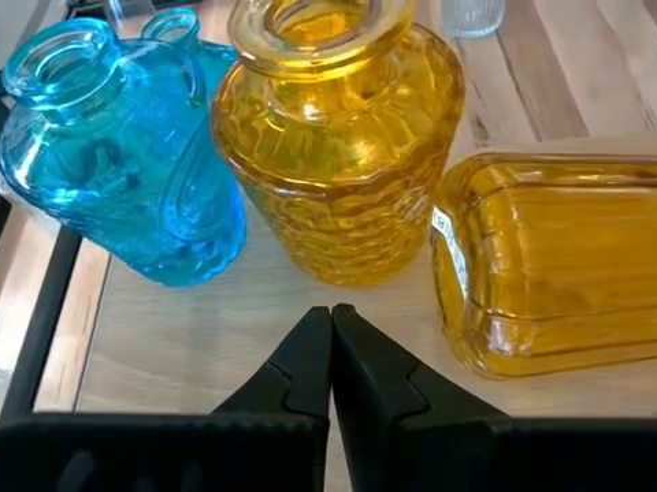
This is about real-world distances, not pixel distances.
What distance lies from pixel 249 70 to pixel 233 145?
0.069ft

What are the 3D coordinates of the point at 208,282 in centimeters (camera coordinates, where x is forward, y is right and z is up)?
(18.6, -5.1, -1.5)

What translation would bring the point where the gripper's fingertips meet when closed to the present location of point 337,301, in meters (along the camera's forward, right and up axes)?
(0.065, 0.002, -0.002)

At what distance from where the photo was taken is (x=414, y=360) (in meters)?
0.077

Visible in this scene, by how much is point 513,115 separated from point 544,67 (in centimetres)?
6.5

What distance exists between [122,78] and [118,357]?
109mm

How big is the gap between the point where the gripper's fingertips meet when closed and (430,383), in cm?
4.4

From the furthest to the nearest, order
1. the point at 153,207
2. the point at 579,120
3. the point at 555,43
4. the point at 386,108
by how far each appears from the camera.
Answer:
1. the point at 555,43
2. the point at 579,120
3. the point at 153,207
4. the point at 386,108

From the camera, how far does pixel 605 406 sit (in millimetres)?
146

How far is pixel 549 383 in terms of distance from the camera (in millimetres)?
152

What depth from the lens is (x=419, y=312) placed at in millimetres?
169

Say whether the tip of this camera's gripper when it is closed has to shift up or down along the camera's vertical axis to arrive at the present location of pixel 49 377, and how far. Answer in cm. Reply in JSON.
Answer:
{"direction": "down", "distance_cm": 8.4}

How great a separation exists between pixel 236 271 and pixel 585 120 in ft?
1.115

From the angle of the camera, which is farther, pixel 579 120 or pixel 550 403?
pixel 579 120

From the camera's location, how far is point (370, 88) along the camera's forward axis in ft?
0.375

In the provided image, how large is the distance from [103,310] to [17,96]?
9.9 cm

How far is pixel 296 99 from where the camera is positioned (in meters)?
0.115

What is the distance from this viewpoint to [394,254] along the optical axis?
0.164m

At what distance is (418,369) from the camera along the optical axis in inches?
2.87

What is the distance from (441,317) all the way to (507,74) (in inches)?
13.47

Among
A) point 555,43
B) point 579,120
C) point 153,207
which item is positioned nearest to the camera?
point 153,207

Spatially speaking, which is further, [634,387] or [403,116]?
[634,387]

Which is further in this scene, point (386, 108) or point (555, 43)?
point (555, 43)

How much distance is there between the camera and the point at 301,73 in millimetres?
106

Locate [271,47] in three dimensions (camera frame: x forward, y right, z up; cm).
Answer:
(10.8, -1.4, 4.9)

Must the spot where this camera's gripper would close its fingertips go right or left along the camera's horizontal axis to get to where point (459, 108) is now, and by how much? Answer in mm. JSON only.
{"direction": "right", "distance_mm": 34}

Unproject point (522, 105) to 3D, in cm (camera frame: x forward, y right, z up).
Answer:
(40.3, 16.9, 12.3)
